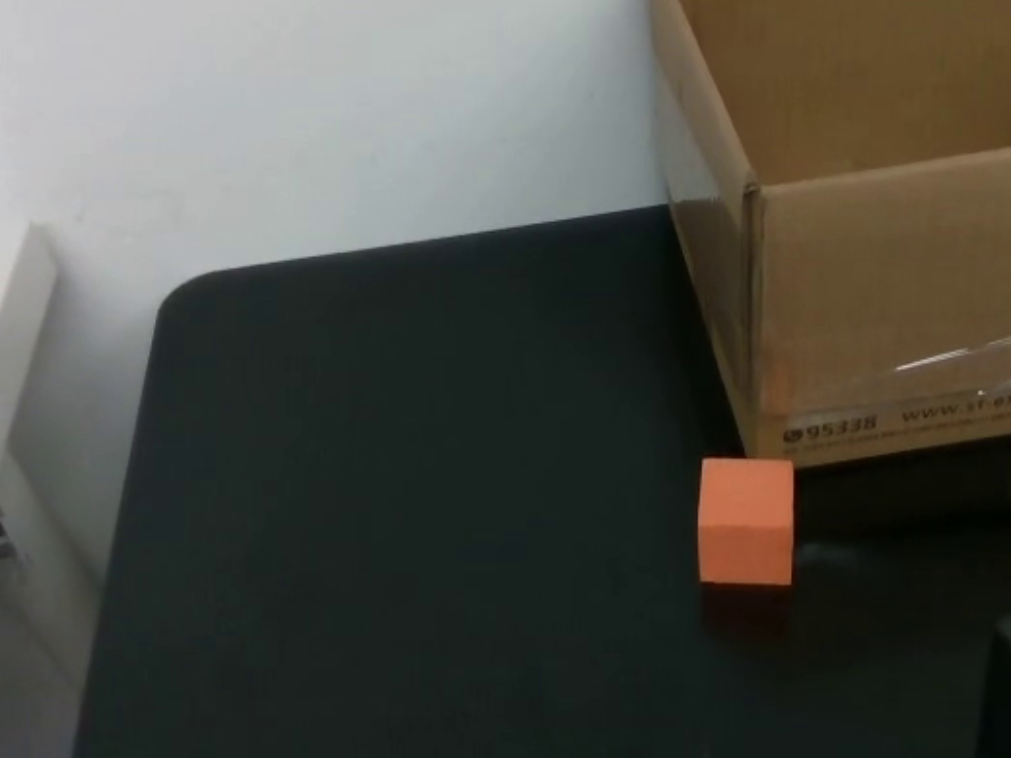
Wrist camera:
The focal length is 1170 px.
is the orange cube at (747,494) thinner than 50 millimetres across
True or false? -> True
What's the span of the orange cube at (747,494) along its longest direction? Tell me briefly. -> The overall length of the orange cube at (747,494) works out to 50 millimetres.
